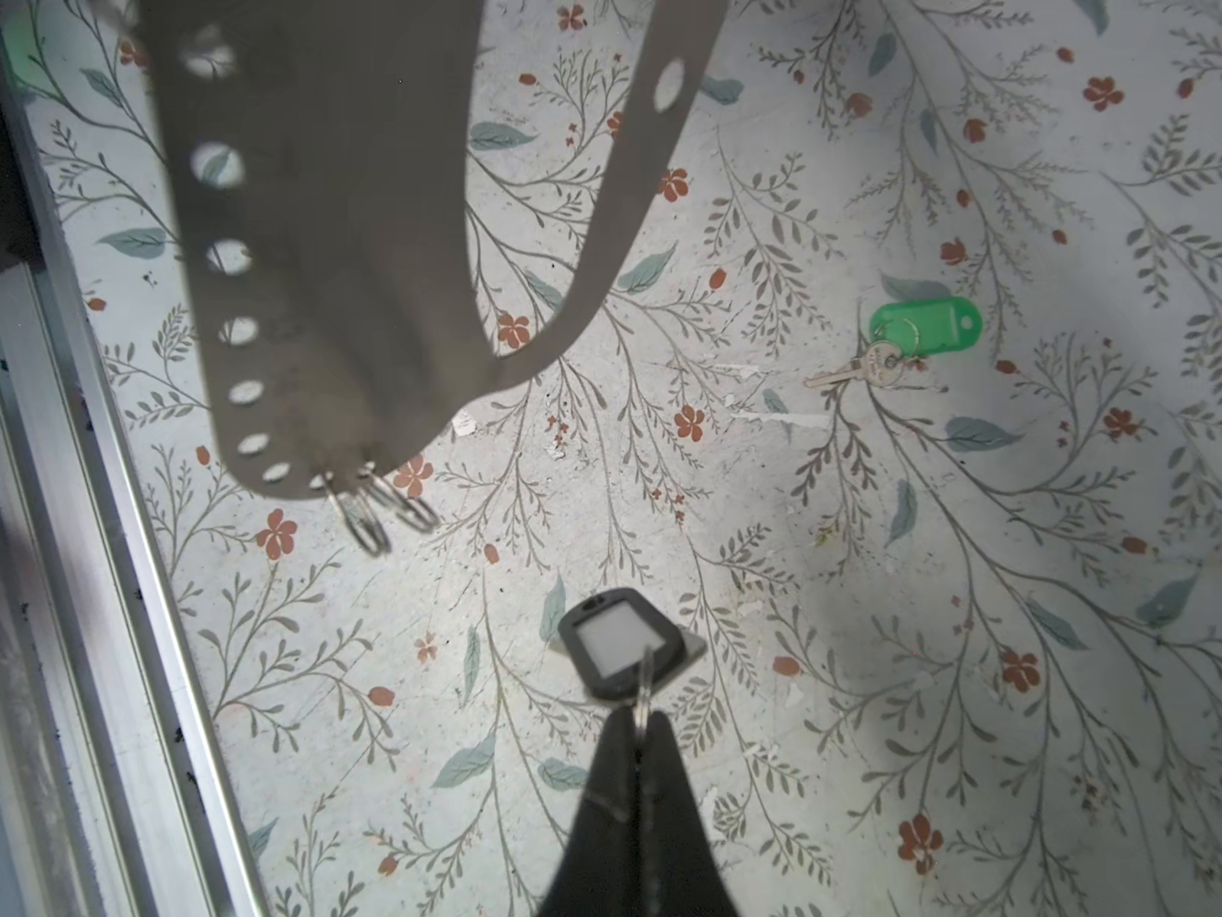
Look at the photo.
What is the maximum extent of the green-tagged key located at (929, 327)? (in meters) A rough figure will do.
0.05 metres.
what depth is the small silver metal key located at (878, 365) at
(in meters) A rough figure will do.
0.22 metres.
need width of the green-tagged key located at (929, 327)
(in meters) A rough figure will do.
0.02 metres.
